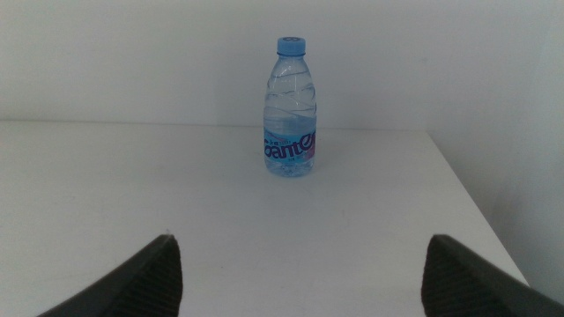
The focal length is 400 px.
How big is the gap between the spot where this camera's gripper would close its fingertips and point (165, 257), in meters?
0.04

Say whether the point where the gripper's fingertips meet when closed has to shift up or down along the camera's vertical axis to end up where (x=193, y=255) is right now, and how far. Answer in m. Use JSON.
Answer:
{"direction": "down", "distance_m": 0.058}

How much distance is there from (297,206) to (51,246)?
25.2 centimetres

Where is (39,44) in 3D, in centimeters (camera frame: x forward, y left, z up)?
(59.7, 35.4, 17.3)

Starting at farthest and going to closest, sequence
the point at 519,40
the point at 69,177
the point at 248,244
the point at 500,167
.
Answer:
the point at 500,167, the point at 519,40, the point at 69,177, the point at 248,244

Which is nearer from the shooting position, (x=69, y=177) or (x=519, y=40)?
(x=69, y=177)

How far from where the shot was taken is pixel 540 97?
1.881 ft

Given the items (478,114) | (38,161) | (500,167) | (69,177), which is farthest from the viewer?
(500,167)

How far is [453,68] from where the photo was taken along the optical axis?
0.59 metres

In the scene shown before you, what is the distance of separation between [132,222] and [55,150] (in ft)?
0.76

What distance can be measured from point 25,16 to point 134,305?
25.10 inches

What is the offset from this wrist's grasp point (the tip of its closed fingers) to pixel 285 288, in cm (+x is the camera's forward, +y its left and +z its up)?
(22.5, -0.1, -7.8)

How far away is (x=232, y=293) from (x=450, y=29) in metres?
0.47

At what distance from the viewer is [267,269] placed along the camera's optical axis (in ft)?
1.19

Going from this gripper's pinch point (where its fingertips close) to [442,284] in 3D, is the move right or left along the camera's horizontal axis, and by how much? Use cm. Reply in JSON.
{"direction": "right", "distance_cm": 3.6}

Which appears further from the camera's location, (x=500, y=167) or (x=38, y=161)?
(x=500, y=167)

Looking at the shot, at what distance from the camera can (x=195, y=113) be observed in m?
0.64

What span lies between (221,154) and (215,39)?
17.1 centimetres

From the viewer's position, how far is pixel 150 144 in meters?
0.59

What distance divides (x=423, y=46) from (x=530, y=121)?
0.655 ft

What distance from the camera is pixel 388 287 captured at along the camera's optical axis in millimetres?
348

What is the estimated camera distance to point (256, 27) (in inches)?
22.61

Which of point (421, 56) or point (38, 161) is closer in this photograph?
point (38, 161)

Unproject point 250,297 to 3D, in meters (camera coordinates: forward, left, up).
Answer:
(0.333, 0.021, -0.114)

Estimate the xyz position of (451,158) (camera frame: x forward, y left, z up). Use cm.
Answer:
(67.1, -29.4, 0.3)

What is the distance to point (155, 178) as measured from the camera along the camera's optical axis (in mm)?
502

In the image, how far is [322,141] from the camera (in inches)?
24.13
